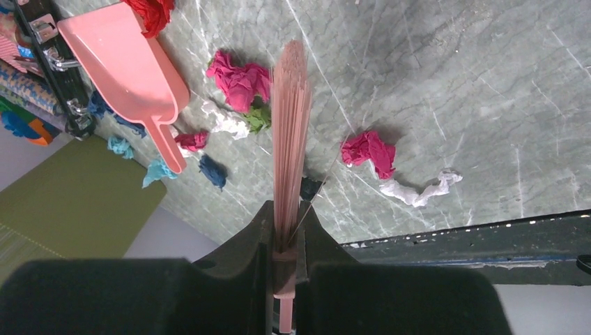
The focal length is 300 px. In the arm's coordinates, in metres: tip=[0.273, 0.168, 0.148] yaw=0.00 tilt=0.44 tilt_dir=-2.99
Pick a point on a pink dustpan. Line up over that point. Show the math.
Pink dustpan: at (124, 59)
Going straight down, the gripper lands at: (372, 55)
Gap right in the image ≈ -0.283 m
Gap up in the image ≈ -0.075 m
Image right, in the arm's axes = (cos(yaw), sin(yaw)) = (cos(0.00), sin(0.00)) = (1.000, 0.000)
Image up, in the arm's axes = (-sin(yaw), cos(yaw)) = (0.000, 1.000)
Move = gap right · image right + gap up · image up = -0.283 · (1.000, 0.000) + (-0.075) · (0.000, 1.000) = (-0.283, -0.075) m
Goal = tip + move = (0.273, 0.168) + (-0.283, -0.075) = (-0.010, 0.093) m
Length of the move = √((-0.283)² + (-0.075)²) = 0.293 m
Lined up to begin with (within 0.02 m)? 0.293 ≥ 0.02, so no
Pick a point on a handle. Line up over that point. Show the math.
Handle: at (159, 130)
Going straight down, the gripper lands at: (372, 55)
Gap right in the image ≈ -0.242 m
Gap up in the image ≈ -0.151 m
Image right, in the arm's axes = (cos(yaw), sin(yaw)) = (cos(0.00), sin(0.00)) = (1.000, 0.000)
Image up, in the arm's axes = (-sin(yaw), cos(yaw)) = (0.000, 1.000)
Move = gap right · image right + gap up · image up = -0.242 · (1.000, 0.000) + (-0.151) · (0.000, 1.000) = (-0.242, -0.151) m
Goal = tip + move = (0.273, 0.168) + (-0.242, -0.151) = (0.031, 0.017) m
Length of the move = √((-0.242)² + (-0.151)²) = 0.285 m
Lined up to begin with (within 0.02 m)? 0.285 ≥ 0.02, so no
